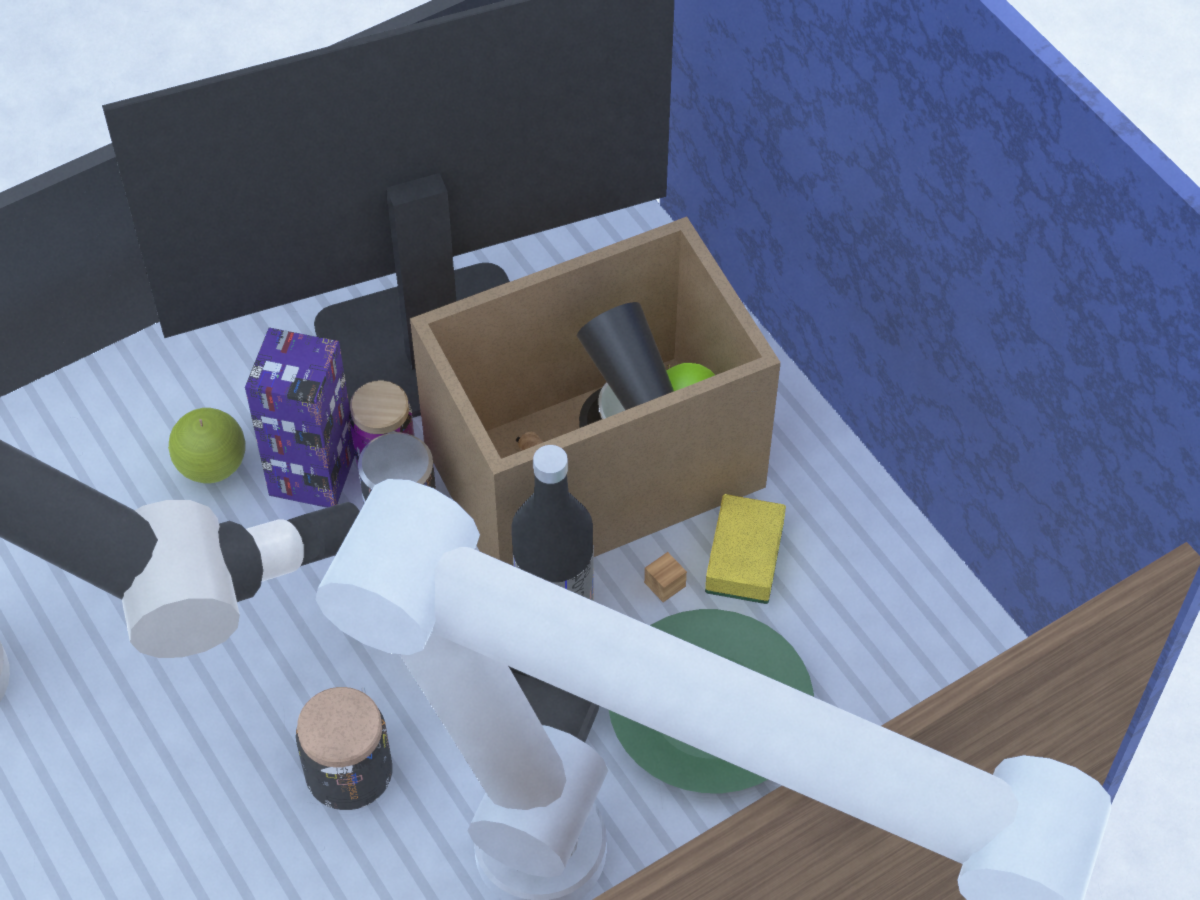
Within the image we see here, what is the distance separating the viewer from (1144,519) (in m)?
2.145

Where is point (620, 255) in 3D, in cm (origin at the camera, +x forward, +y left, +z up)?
(220.6, -2.0, 19.3)

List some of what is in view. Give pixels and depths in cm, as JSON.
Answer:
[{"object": "sponge", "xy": [745, 549], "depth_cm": 222.7}, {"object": "cup", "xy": [626, 354], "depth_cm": 216.8}]

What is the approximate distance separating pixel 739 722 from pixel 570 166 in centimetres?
75.4

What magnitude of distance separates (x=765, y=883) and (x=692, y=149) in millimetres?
1087

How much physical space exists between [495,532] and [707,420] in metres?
0.232

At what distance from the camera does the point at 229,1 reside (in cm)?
395.6

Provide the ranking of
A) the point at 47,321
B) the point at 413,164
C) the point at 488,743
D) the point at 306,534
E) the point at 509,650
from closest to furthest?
1. the point at 509,650
2. the point at 488,743
3. the point at 306,534
4. the point at 413,164
5. the point at 47,321

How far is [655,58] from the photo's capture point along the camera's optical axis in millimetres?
2161

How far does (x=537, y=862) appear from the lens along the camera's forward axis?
1.969m

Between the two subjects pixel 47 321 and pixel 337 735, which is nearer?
pixel 337 735

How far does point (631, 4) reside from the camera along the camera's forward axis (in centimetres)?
208.8

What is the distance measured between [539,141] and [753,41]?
33.0 centimetres

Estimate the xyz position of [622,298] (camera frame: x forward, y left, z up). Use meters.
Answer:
(2.266, -0.023, 0.154)

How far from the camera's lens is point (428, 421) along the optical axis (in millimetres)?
2266

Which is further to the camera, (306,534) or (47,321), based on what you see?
(47,321)

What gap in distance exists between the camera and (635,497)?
2.205m

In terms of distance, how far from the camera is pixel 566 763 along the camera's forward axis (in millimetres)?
1964
